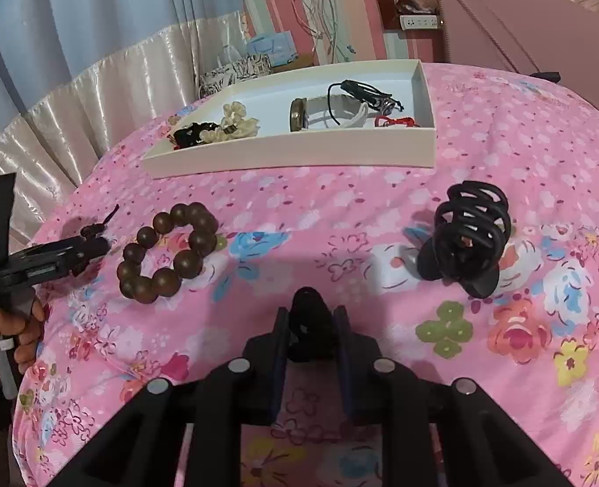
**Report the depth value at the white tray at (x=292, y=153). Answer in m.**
Roughly 0.218 metres from the viewpoint.

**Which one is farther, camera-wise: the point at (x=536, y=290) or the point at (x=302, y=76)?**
My answer is the point at (x=302, y=76).

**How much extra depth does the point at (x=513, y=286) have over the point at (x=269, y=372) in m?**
Estimated 0.029 metres.

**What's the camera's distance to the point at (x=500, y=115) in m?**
0.200 metres.

